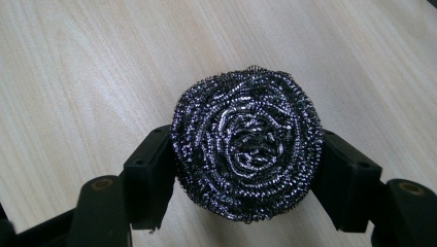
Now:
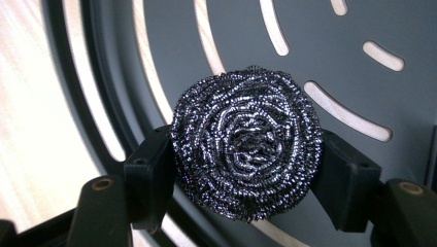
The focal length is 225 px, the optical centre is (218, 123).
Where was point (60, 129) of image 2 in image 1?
out of view
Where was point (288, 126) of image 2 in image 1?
moved
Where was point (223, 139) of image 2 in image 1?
moved
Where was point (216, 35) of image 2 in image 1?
out of view
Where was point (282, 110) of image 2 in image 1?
moved
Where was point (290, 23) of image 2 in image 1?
out of view
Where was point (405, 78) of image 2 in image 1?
out of view
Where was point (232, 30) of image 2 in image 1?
out of view
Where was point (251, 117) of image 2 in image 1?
moved
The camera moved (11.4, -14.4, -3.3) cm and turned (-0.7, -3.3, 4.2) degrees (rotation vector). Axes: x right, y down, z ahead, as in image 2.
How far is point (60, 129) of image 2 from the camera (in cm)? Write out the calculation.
In image 1: out of view, so can't triangulate
Depth: about 14.9 cm
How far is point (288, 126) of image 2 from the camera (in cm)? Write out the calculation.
In image 1: it moved, so can't triangulate
Depth: about 6.9 cm
